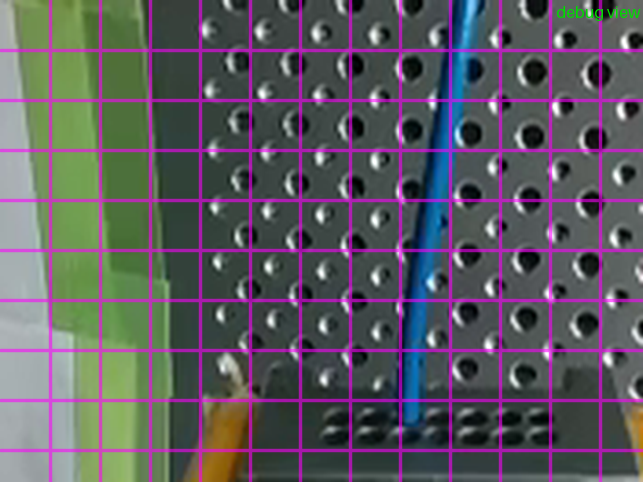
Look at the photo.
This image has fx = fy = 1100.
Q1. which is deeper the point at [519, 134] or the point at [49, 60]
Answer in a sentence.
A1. The more distant is the point at [49, 60].

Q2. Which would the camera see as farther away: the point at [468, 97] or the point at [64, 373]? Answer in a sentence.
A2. The point at [64, 373] sits farther back.

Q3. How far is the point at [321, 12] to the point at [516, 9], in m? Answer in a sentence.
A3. I'd say 0.064 m.

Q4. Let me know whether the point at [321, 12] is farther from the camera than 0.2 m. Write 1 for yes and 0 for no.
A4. 1

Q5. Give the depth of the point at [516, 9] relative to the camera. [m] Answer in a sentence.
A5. It's 0.337 m away.

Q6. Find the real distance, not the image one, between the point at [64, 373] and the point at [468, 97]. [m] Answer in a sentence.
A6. The distance is about 0.196 m.

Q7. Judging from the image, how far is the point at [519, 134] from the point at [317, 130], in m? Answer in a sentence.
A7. My estimate is 0.069 m.

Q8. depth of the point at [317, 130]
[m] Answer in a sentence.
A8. I'd say 0.372 m.

